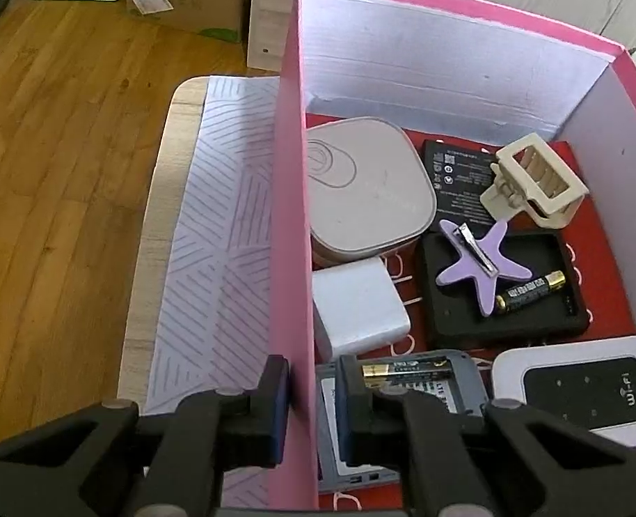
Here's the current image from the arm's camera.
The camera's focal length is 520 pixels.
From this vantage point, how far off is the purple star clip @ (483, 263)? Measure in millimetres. 248 millimetres
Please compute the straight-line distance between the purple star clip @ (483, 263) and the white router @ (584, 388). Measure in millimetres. 81 millimetres
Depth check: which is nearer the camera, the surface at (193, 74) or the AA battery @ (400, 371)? The AA battery @ (400, 371)
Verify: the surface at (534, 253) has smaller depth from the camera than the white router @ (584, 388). No
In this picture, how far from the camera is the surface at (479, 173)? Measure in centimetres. 29.3 centimetres
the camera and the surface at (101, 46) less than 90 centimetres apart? No
